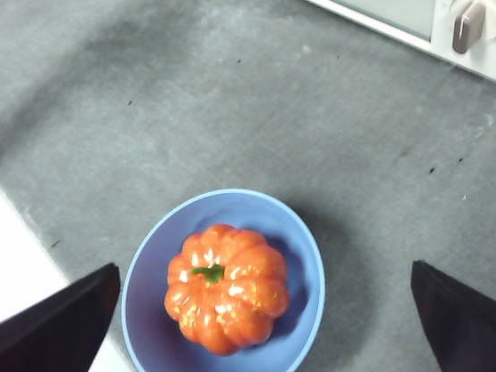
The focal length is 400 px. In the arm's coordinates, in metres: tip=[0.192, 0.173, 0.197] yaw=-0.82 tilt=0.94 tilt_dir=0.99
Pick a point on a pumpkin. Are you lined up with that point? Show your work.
Pumpkin: pixel (226, 291)
Spot straight below the gripper: (347, 352)
Offset right in the image ≈ -0.063 m
Offset up in the image ≈ 0.028 m
Image right, in the arm's axes = (cos(yaw), sin(yaw)) = (cos(-0.82), sin(-0.82)) = (0.682, -0.731)
Image up, in the arm's axes = (-sin(yaw), cos(yaw)) = (0.731, 0.682)
Move = offset right · image right + offset up · image up = -0.063 · (0.682, -0.731) + 0.028 · (0.731, 0.682) = (-0.022, 0.065) m
Target = tip + move = (0.192, 0.173) + (-0.022, 0.065) = (0.170, 0.238) m
Length of the move = √((-0.022)² + 0.065²) = 0.069 m
Lined up (within 0.02 m)? 0.069 ≥ 0.02, so no
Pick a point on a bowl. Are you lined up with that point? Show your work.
Bowl: pixel (308, 250)
Spot straight below the gripper: (347, 352)
Offset right in the image ≈ -0.014 m
Offset up in the image ≈ 0.058 m
Image right, in the arm's axes = (cos(yaw), sin(yaw)) = (cos(-0.82), sin(-0.82)) = (0.682, -0.731)
Image up, in the arm's axes = (-sin(yaw), cos(yaw)) = (0.731, 0.682)
Move = offset right · image right + offset up · image up = -0.014 · (0.682, -0.731) + 0.058 · (0.731, 0.682) = (0.033, 0.050) m
Target = tip + move = (0.192, 0.173) + (0.033, 0.050) = (0.225, 0.223) m
Length of the move = √(0.033² + 0.050²) = 0.060 m
Lined up (within 0.02 m)? 0.060 ≥ 0.02, so no
